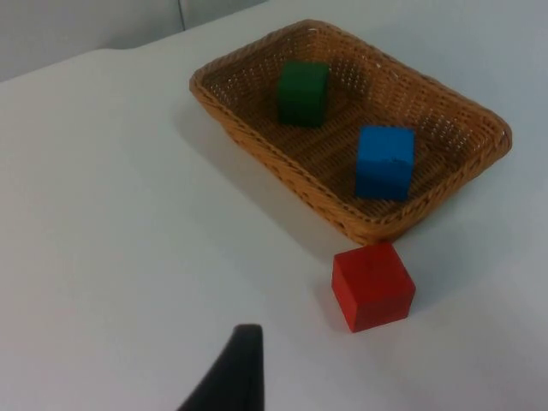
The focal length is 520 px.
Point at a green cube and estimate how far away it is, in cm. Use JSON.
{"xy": [303, 80], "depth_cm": 54.9}
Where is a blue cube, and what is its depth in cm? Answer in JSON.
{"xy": [387, 147], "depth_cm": 47.8}
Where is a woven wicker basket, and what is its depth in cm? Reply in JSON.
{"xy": [463, 137], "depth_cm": 51.9}
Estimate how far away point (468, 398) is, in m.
0.392
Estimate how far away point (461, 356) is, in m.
0.414
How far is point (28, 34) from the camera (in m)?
0.650
